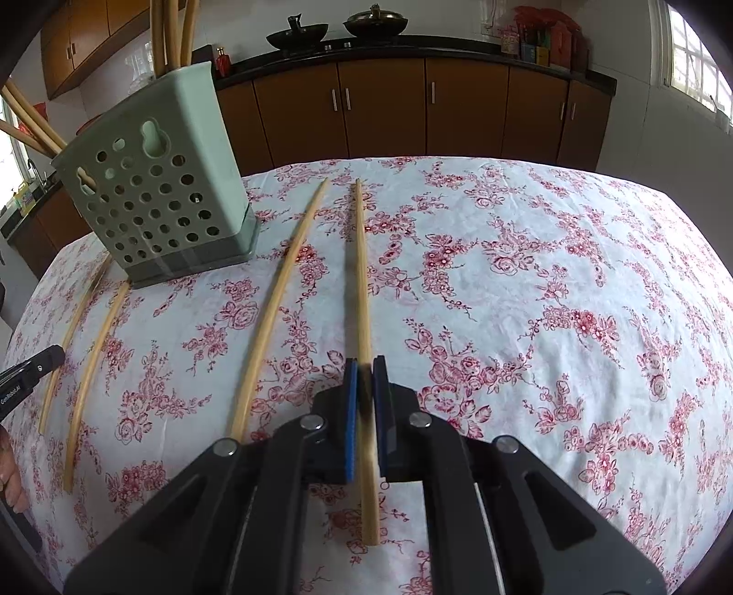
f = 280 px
Input: Give me the range from the camera to point (188, 388).
A. 125 mm
B. 38 mm
C. 69 mm
D. 227 mm
Output: A.
Input: How far away from the viewer does point (274, 398) sit?
A. 256 mm
B. 177 mm
C. 122 mm
Output: C.
Input: What is the distance between the camera and point (144, 278)?
A. 182 mm
B. 452 mm
C. 287 mm
D. 713 mm
Output: A.
Input: How much further from the lens than the holder @ (160, 196) is point (396, 161)?
A. 64 mm
B. 138 mm
C. 94 mm
Output: B.
Input: How much further from the lens than point (308, 75) is point (443, 131)?
A. 225 mm
B. 1538 mm
C. 811 mm
D. 427 mm
Output: A.
Input: If I'm looking through this camera, how far away is point (355, 142)?
A. 1150 mm
B. 151 mm
C. 297 mm
D. 584 mm
Output: A.
Input: Please estimate how far point (443, 131) lies from the holder @ (160, 196).
A. 1305 mm
B. 2181 mm
Output: A.
